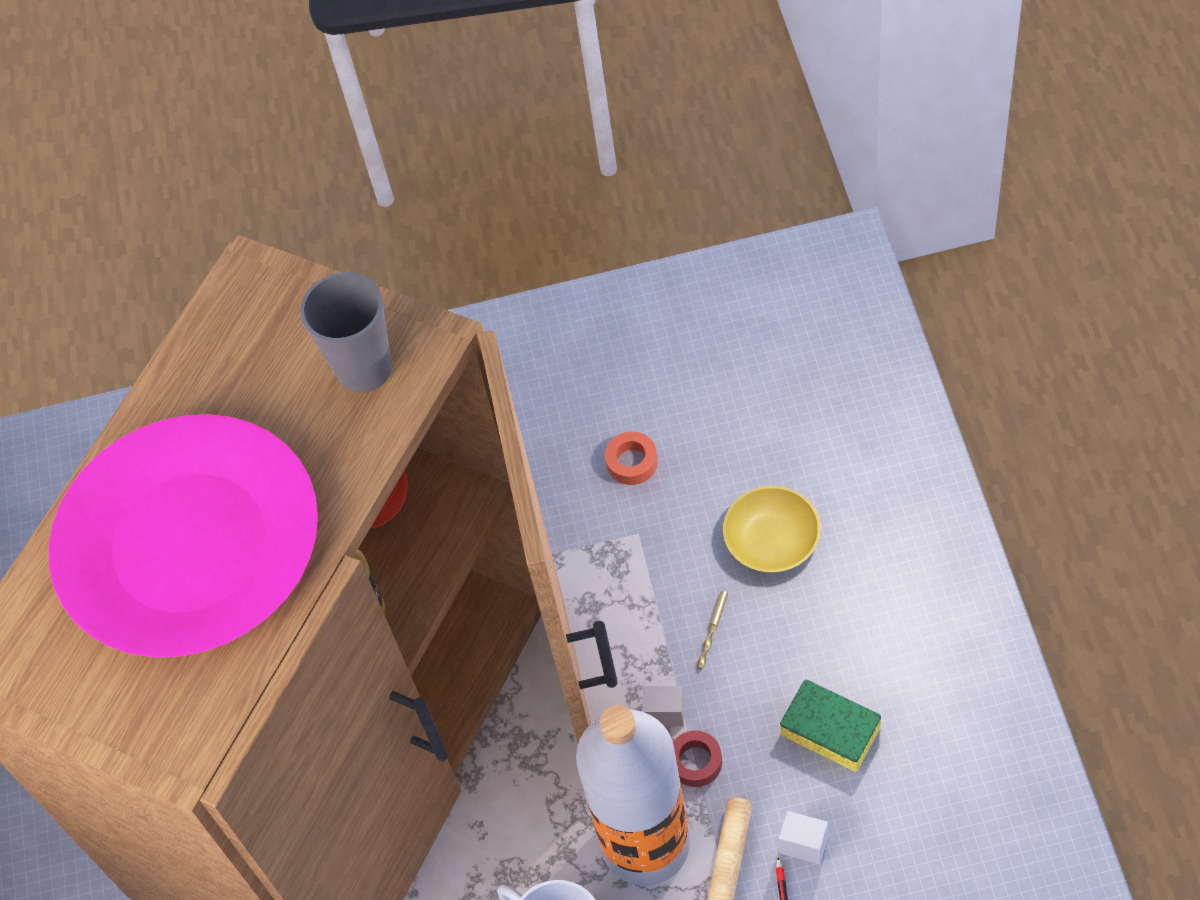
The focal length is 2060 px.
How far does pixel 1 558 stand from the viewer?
89.40 inches

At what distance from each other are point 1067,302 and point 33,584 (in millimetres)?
2019

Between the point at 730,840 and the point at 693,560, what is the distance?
321 millimetres

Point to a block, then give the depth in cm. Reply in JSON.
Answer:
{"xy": [803, 837], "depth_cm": 197.8}

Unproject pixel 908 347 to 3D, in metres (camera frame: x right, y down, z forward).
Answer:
(0.343, -0.114, 2.293)

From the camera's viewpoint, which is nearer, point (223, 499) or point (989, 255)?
point (223, 499)

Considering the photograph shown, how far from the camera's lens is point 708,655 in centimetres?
213.0

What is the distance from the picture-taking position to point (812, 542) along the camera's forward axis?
85.20 inches

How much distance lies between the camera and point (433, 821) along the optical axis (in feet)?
6.66

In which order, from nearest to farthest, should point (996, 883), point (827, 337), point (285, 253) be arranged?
point (285, 253), point (996, 883), point (827, 337)

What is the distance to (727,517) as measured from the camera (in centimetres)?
218.0

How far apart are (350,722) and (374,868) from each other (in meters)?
0.24

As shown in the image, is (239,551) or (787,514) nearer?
(239,551)

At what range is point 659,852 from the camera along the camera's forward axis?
1.94m

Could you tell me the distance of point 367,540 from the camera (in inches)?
75.96

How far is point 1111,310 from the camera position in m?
3.23

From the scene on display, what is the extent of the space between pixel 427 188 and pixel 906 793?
1.75 m

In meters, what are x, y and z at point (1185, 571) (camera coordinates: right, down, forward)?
(0.851, 0.177, 2.999)
